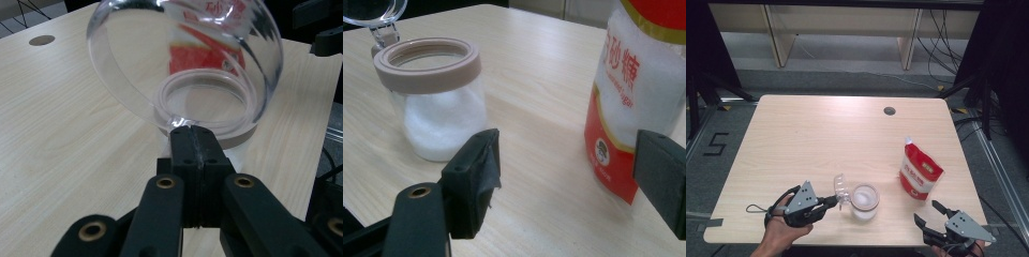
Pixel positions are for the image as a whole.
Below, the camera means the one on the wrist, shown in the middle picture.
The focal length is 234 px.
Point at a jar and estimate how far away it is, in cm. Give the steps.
Pixel: (433, 101)
Edge pixels: (399, 111), (479, 74)
Size in the image = √((479 - 399)² + (111 - 74)²) = 88 px
Physical size ≈ 7.2 cm
Distance from the camera = focal length · physical size / size in the image = 234 · 7.2 / 88 = 19.1 cm
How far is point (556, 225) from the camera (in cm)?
17.7
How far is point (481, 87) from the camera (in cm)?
21.3
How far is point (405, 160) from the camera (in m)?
0.23
